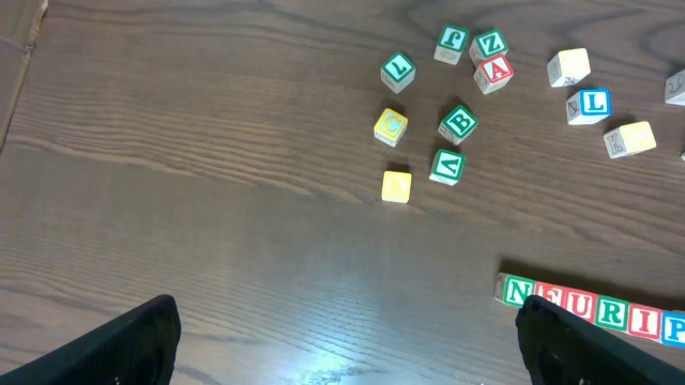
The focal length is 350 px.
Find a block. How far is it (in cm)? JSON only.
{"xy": [569, 64], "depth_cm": 38.5}
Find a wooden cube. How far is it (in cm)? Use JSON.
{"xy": [628, 139], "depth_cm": 36.8}
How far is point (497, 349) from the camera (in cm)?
38.2
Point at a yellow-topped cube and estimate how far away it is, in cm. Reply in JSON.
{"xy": [391, 124], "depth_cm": 39.8}
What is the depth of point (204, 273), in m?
0.43
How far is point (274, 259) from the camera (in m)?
0.42
